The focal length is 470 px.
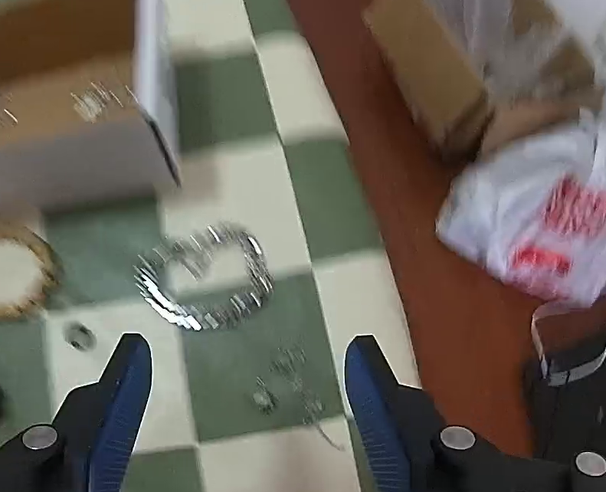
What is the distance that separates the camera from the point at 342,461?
0.222 meters

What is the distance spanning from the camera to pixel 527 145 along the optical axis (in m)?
0.629

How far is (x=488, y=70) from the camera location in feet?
2.539

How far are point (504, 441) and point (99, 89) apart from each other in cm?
70.5

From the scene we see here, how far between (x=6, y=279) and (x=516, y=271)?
645 millimetres

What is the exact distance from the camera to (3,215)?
0.254m

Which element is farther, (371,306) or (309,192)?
(309,192)

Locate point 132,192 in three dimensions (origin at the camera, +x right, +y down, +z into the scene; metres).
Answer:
(-0.100, -0.031, 0.263)

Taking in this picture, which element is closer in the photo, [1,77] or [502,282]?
[1,77]

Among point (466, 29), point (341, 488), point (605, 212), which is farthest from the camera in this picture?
point (466, 29)

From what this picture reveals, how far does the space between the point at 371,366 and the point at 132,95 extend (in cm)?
25.8

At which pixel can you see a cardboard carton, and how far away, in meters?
[443, 73], 0.662 meters

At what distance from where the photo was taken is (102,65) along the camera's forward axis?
0.297m

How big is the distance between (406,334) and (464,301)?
20.05 inches

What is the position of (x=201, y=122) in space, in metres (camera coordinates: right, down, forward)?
(-0.062, -0.077, 0.284)

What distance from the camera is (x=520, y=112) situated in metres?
0.605

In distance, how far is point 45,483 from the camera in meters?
0.063

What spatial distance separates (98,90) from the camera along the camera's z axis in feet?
0.951

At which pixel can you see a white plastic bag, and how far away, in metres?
(542, 218), 0.589 metres
